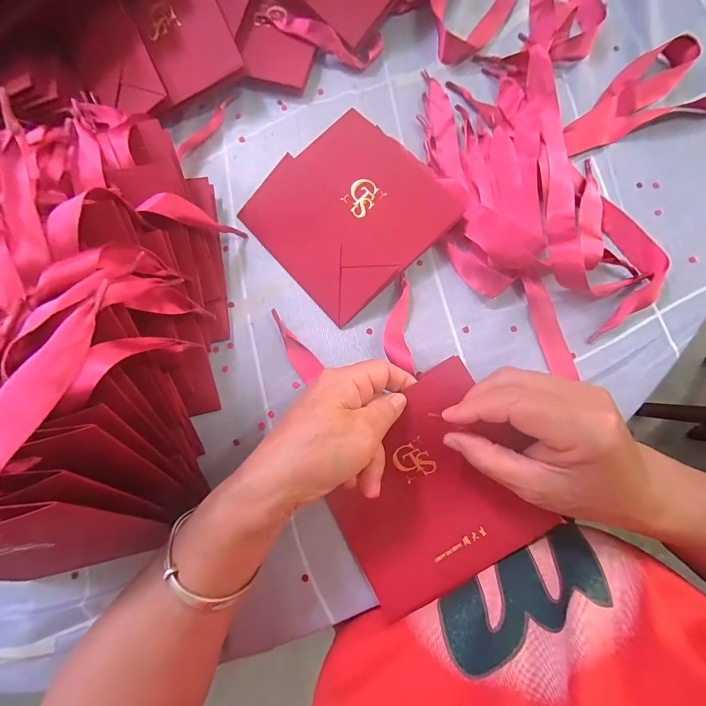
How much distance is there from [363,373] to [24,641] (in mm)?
314

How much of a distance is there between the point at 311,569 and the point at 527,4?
54.9 cm

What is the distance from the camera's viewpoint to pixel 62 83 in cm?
29.4

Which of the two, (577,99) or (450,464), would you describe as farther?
(577,99)

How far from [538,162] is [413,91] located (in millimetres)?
136

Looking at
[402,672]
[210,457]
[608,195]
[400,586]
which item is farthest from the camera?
[608,195]

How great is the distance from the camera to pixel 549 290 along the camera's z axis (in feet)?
0.89

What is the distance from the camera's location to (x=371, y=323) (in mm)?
275

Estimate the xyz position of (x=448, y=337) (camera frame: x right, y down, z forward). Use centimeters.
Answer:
(7.8, -1.2, 27.1)

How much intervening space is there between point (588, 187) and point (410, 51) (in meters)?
0.21

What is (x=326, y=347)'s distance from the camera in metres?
0.27

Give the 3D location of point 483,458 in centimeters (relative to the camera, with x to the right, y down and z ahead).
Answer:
(8.1, 6.5, 20.4)

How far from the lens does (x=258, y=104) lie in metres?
0.31

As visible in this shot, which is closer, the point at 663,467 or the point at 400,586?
the point at 663,467

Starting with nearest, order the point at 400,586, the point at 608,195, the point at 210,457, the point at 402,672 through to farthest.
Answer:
1. the point at 402,672
2. the point at 400,586
3. the point at 210,457
4. the point at 608,195

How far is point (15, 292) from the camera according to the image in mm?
164

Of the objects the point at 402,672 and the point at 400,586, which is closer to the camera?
the point at 402,672

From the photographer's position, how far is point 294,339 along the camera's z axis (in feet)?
0.88

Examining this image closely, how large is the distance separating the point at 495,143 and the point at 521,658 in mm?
369

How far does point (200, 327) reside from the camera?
25.8cm

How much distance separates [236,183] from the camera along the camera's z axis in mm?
300

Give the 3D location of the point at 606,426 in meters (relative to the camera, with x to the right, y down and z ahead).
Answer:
(0.125, 0.036, 0.164)

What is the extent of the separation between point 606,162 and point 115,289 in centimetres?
39.5
